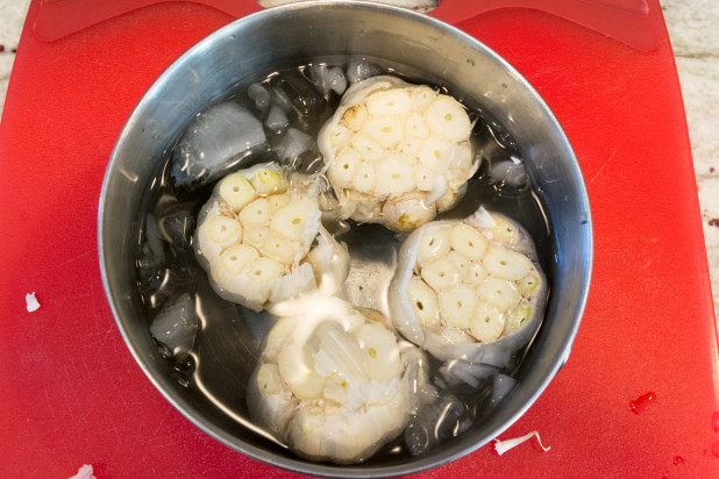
Q: At what distance from the camera does the food debris at (515, 442) appear? Use a full sentence.
A: The food debris at (515, 442) sits 30.7 cm from the camera.
Q: If I'm looking through this camera, how far away is point (507, 206)? Use a full sentence.
A: The camera is separated from point (507, 206) by 31.3 cm.
Q: Measure how far the food debris at (515, 442) and point (263, 287) are from each other. Use a full sentence.
A: The 3D distance between the food debris at (515, 442) and point (263, 287) comes to 11.0 cm.
Q: Length of the straight line joining the peeled garlic bulb at (334, 381) and the ice cube at (215, 143)? Use a full sentence.
A: The straight-line distance between the peeled garlic bulb at (334, 381) and the ice cube at (215, 143) is 9.8 cm.
Q: What distance separates the peeled garlic bulb at (334, 381) from the camera? Use a full sentence.
A: Along the camera's viewing axis, the peeled garlic bulb at (334, 381) is 27.6 cm out.
Q: how far away is the ice cube at (215, 143) from the camera in this shot
Use a full sentence.
A: As far as I can tell, the ice cube at (215, 143) is 30.5 cm from the camera.
